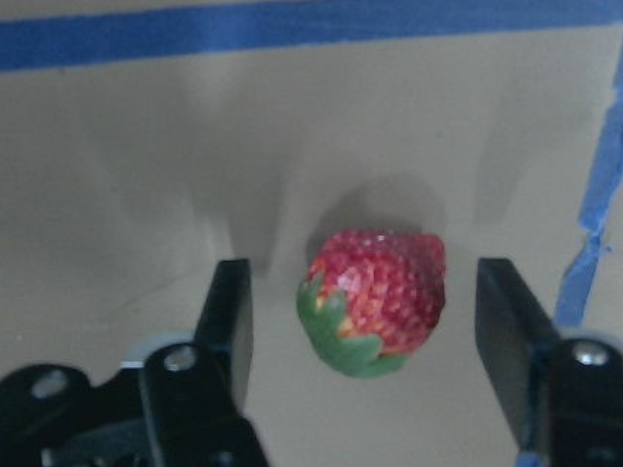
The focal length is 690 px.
<question>Tell me if the strawberry at <371, 292> would slide into a 5.1 centimeters opening without touching the sides.</question>
<answer>yes</answer>
